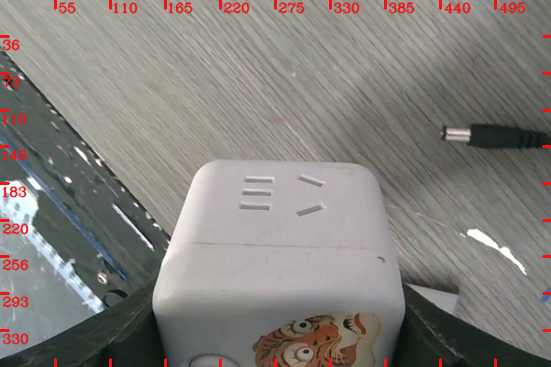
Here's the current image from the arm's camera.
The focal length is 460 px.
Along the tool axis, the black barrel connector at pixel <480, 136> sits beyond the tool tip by 0.045 m.
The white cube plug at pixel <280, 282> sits 0.097 m from the camera.
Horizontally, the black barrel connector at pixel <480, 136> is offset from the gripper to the right.
